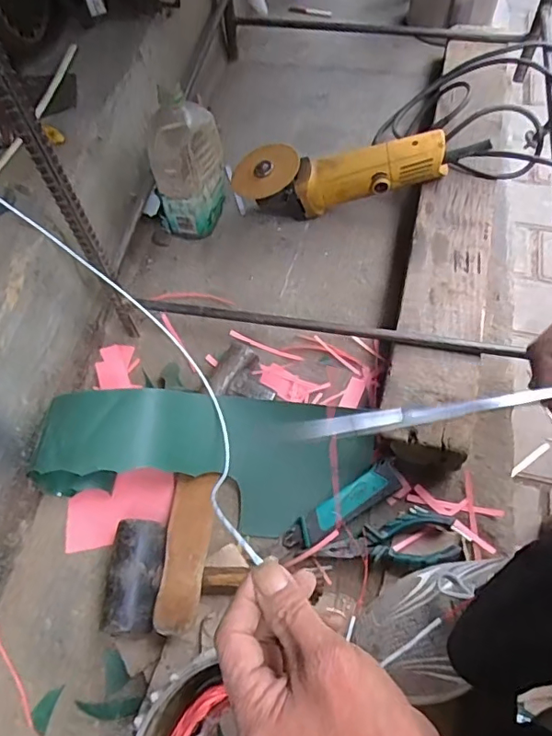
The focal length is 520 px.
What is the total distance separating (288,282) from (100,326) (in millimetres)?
258

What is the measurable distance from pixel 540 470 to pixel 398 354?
369 millimetres

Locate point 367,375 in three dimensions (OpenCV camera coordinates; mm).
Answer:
(113, 10, 637)

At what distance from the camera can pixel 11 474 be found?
1.753 ft

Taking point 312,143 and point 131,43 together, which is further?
point 312,143

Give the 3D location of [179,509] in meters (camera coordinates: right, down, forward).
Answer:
(-0.102, 0.150, 0.551)

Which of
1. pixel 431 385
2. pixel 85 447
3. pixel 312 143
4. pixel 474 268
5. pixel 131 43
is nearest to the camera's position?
pixel 85 447

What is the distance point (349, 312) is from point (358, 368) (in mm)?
85

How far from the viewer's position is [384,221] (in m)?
0.753

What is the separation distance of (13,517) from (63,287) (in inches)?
9.92

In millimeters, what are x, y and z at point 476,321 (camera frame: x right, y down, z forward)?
(232, -54, 599)

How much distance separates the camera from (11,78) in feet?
1.273

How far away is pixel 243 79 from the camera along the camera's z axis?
40.98 inches

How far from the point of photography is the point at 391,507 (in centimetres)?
56.5

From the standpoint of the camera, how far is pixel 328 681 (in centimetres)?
24.7

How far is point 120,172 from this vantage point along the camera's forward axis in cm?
70.4

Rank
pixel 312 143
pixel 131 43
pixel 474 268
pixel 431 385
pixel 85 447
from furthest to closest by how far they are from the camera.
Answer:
pixel 312 143 → pixel 131 43 → pixel 474 268 → pixel 431 385 → pixel 85 447

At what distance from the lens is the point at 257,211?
2.569ft

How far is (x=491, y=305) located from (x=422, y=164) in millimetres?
205

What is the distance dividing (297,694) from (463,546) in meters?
0.344

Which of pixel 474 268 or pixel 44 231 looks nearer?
pixel 44 231

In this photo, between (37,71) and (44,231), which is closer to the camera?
(44,231)

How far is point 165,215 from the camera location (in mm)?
727
